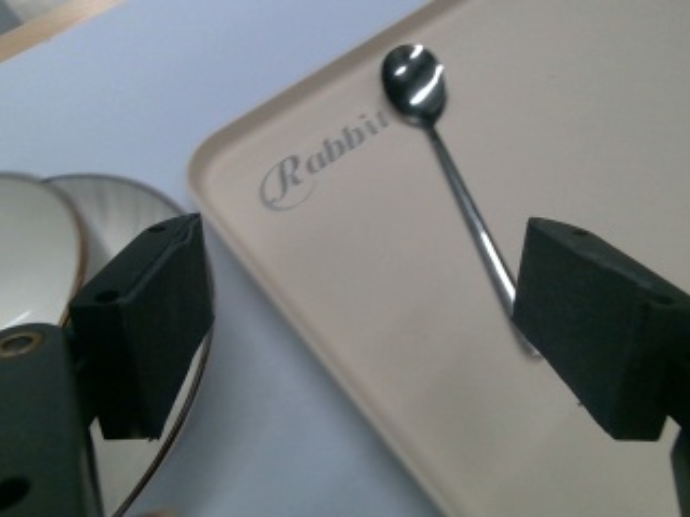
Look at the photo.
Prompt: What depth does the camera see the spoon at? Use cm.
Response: 23.5 centimetres

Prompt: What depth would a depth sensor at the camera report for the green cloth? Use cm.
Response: I can't tell, because I don't see any green cloth.

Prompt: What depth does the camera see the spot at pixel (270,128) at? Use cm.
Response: 27.1 centimetres

